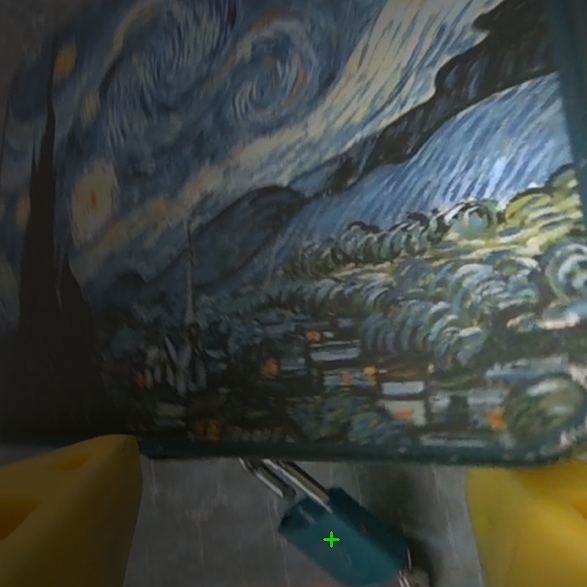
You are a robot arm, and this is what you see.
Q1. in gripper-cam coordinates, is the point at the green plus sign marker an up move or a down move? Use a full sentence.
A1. In the wrist camera frame, the gripper points at the point at the green plus sign marker by going down.

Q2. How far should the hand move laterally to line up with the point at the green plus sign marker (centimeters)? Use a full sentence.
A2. Compared with the fingertips, the point at the green plus sign marker sits off to the side by 0.7 cm right.

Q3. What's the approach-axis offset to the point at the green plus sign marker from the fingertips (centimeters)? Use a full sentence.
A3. Moving straight along its axis, the tool tip reaches the level of the point at the green plus sign marker after 1.9 cm.

